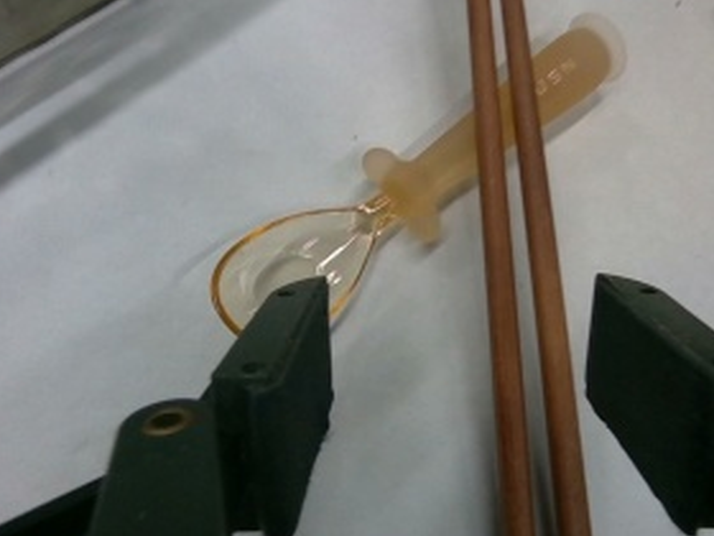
Question: Which object lies further away from the lens, the chopsticks at pixel x=549, y=289 or the spot at x=699, y=123?
Answer: The spot at x=699, y=123

Question: The spoon at pixel x=414, y=208 is how far from the camera, in mm?
Answer: 141 mm

Question: Is the spot at x=641, y=264 farther from the camera than the spot at x=289, y=350, or is it the other way around?
Answer: The spot at x=641, y=264

Question: Tell me the distance between the camera and the spot at x=350, y=343. (Unit: mm)
Answer: 140 mm

Question: How far into the scene is the spot at x=21, y=197, counting from the camera, in mm?
Answer: 142 mm

